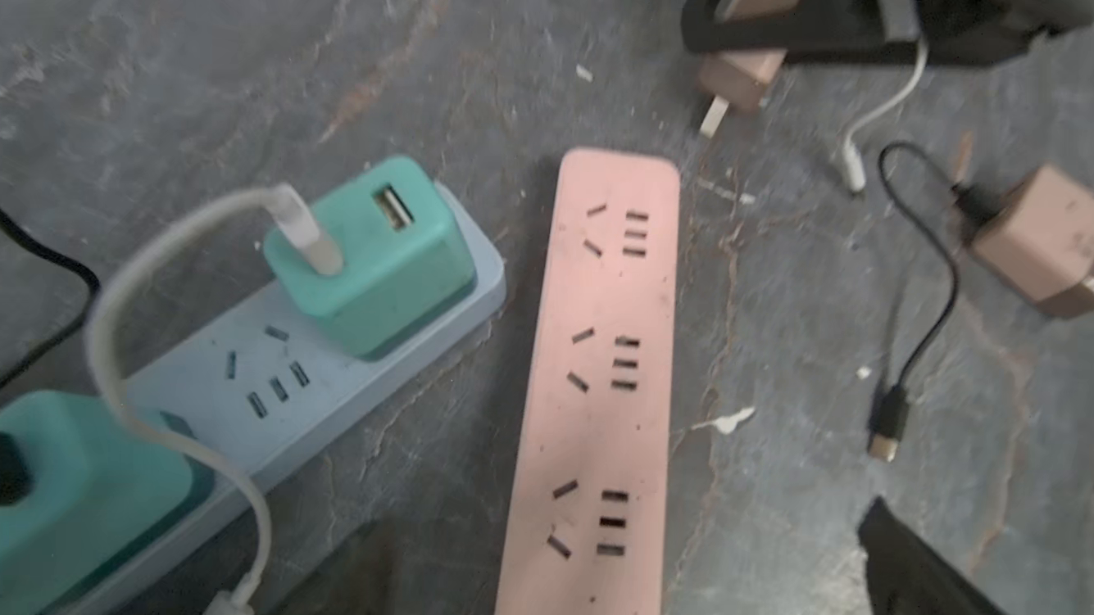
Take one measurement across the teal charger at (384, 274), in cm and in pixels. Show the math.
Actual size: about 4.3 cm
Edge pixels: (330, 192), (419, 328)
Size in pixels = sqrt((419 - 330)^2 + (328 - 192)^2) = 163 px
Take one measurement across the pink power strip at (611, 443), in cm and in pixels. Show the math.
Actual size: about 4.3 cm
Edge pixels: (522, 431), (667, 451)
Size in pixels = sqrt((667 - 522)^2 + (451 - 431)^2) = 146 px
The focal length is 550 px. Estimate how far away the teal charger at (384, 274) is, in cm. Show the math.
Distance = focal length * actual size / size in pixels = 550 * 4.3 / 163 = 14.5 cm
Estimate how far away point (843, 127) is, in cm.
25.4
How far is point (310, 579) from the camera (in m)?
0.076
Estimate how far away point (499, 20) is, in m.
0.255
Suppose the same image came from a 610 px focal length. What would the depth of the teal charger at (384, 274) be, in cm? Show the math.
Distance = focal length * actual size / size in pixels = 610 * 4.3 / 163 = 16.1 cm
